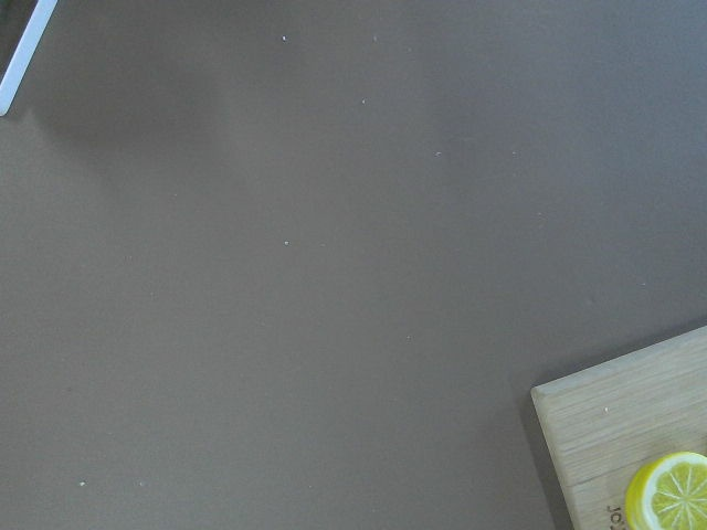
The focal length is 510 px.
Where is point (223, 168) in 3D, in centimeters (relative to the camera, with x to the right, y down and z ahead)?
(-8.5, -6.5, 33.6)

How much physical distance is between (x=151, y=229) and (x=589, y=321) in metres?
0.30

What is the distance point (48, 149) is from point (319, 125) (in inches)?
6.91

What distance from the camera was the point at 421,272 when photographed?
0.34 metres

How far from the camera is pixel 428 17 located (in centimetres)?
34.2

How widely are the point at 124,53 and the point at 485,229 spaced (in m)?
0.26

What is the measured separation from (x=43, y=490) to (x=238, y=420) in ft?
0.43

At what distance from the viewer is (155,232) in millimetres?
334

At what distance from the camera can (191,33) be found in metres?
0.34

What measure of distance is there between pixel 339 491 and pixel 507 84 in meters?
0.29

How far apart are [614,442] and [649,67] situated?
25.2 cm

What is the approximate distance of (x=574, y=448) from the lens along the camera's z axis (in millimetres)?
330

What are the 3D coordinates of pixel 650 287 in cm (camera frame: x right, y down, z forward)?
(20.2, 1.3, 35.0)

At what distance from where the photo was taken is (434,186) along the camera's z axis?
34.2 centimetres

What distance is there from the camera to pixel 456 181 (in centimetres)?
34.3

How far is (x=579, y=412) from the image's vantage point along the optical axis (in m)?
0.33

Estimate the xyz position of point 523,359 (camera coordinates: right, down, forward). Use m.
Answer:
(0.114, 0.061, 0.345)

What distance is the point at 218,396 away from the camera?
336 mm
